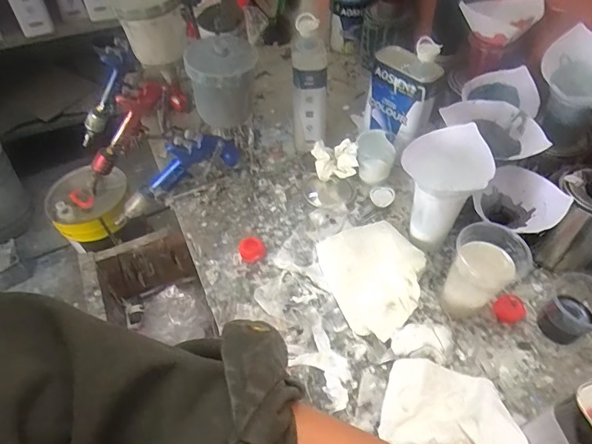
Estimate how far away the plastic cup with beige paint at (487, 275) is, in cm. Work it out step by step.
Edges: (441, 304), (524, 240)
Actual size ≈ 13.9 cm
Size in pixels = sqrt((524 - 441)^2 + (304 - 240)^2) = 105 px
Focal length ≈ 440 px
Distance from the camera = focal length * actual size / size in pixels = 440 * 13.9 / 105 = 58.2 cm
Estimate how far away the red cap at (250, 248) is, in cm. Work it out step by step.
Edges: (239, 255), (263, 243)
Actual size ≈ 4.3 cm
Size in pixels = sqrt((263 - 239)^2 + (255 - 243)^2) = 27 px
Distance from the camera = focal length * actual size / size in pixels = 440 * 4.3 / 27 = 70.1 cm
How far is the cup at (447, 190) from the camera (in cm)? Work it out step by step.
Edges: (438, 129), (438, 246)
Actual size ≈ 17.2 cm
Size in pixels = 246 - 129 = 117 px
Distance from the camera = focal length * actual size / size in pixels = 440 * 17.2 / 117 = 64.7 cm
